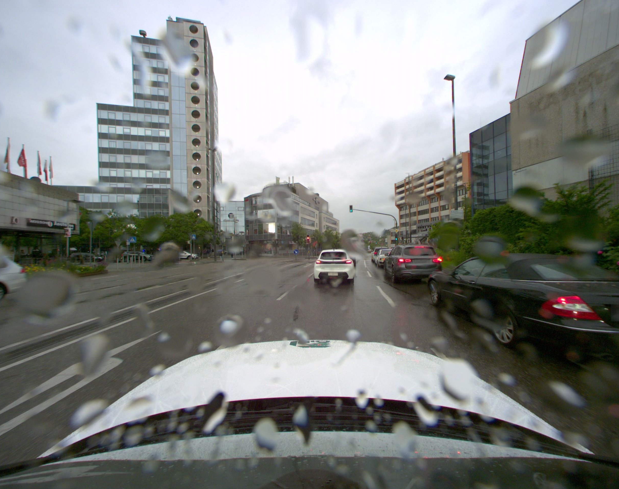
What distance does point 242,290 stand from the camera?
874cm

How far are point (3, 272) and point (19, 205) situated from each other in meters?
21.9

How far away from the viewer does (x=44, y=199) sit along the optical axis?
23.7 meters

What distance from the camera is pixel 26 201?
860 inches

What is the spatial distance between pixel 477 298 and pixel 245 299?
559 cm

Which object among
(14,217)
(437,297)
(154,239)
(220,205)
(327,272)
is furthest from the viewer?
(220,205)

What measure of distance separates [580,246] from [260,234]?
61700 millimetres

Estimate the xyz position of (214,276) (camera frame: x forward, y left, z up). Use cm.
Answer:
(1282, 498, -168)

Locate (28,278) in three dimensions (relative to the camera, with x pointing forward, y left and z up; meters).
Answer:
(7.67, 8.88, -1.06)

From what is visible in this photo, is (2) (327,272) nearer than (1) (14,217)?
Yes

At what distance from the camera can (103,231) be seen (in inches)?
1962

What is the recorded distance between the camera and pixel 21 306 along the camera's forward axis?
6.35 meters

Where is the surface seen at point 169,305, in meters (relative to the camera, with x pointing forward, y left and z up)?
(6.42, 3.70, -1.59)

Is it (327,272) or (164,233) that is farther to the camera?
(164,233)

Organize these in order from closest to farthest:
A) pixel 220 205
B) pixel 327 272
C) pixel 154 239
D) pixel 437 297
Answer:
1. pixel 437 297
2. pixel 327 272
3. pixel 154 239
4. pixel 220 205

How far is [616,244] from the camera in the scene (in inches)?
271

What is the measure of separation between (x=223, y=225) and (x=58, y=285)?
216 ft

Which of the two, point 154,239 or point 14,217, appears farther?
point 154,239

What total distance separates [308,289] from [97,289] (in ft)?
26.2

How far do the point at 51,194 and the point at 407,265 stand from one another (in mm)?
33716

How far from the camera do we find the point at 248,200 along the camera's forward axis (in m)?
67.7

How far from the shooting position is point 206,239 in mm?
53106

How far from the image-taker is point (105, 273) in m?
15.2
